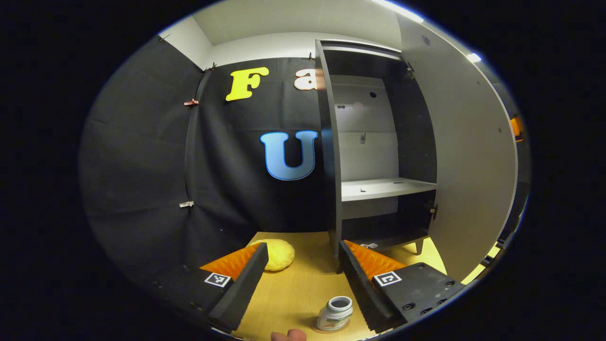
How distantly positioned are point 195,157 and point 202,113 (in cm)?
32.3

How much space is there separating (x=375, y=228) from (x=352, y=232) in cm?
10.3

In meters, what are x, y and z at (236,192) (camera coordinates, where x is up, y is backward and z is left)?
(-0.130, -0.808, 0.374)

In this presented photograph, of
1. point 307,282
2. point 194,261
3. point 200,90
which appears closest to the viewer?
point 307,282

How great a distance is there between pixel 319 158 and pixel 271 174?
284 mm

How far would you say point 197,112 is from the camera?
0.75 metres

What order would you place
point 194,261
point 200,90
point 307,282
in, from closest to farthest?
point 307,282, point 194,261, point 200,90

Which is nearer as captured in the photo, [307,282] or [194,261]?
[307,282]

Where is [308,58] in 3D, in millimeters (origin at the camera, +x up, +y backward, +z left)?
(969, -836, -49)

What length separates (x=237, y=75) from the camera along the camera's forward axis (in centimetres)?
77.5

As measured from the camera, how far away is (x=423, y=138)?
416mm

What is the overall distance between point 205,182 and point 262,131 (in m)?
0.48

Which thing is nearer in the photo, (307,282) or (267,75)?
(307,282)

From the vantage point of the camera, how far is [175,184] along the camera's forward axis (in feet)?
2.01

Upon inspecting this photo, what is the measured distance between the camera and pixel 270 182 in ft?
2.69

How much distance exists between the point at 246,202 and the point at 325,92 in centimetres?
74.8

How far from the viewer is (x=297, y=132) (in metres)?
0.81

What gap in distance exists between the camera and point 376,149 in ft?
2.08

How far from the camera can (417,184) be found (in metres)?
0.42

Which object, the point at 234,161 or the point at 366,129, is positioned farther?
the point at 234,161

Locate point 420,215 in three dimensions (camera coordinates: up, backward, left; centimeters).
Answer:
(-19.3, -43.9, -46.6)

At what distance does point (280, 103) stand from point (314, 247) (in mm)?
921

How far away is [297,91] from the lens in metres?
0.82
